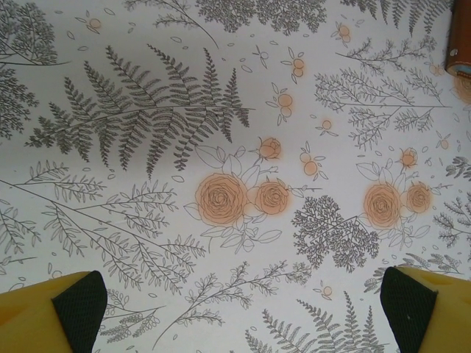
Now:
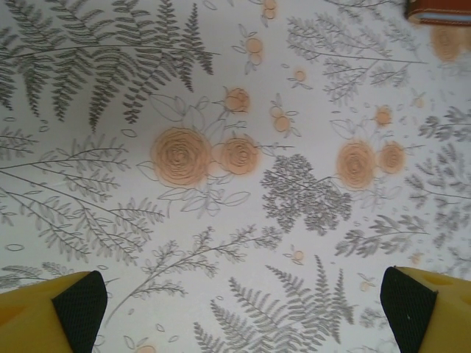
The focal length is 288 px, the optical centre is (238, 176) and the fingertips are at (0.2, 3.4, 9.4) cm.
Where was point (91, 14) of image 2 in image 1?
[151, 83]
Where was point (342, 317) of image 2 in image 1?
out of view
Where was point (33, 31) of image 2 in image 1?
[107, 100]
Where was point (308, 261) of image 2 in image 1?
[337, 297]
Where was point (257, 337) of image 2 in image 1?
out of view
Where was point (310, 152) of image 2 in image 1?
[337, 193]
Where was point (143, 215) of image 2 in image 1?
[188, 249]
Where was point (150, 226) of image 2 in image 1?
[193, 259]
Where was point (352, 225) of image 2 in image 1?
[380, 263]
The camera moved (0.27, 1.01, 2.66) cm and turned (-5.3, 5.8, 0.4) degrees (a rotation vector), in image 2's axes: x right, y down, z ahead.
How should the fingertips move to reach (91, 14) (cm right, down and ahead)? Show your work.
Match in image 1: (151, 83)
Lens distortion: small
Without the rotation = (151, 83) rotated by (5.3, -5.8, -0.4) degrees = (113, 49)
Disparity in y = 49 - 14 = 35 px
Pixels from centre = 49 - 176 = -127 px
Depth = (focal length * move down - pixels from centre * move ahead) / disparity = (288 * 1.01 - (-127) * 2.66) / 35 = (290.88 - (-337.82)) / 35 = 628.7 / 35 = 18.0 cm
Right of the camera: about -9.3 cm
Down from the camera: about -10.3 cm
From the fingertips = (right, down, depth) - fingertips = (-9.3, -10.3, 18.0) - (0.2, 3.4, 9.4) = (-9.5, -13.7, 8.6) cm
Between the fingers? no
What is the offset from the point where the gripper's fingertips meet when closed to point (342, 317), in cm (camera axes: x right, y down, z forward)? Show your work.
Match in image 1: out of view, so can't triangulate
Depth by eye: about 23.6 cm
Right of the camera: about 8.7 cm
Down from the camera: about 11.7 cm
From the fingertips = (right, down, depth) - fingertips = (8.7, 11.7, 23.6) - (0.2, 3.4, 9.4) = (8.5, 8.3, 14.2) cm
Between the fingers? no
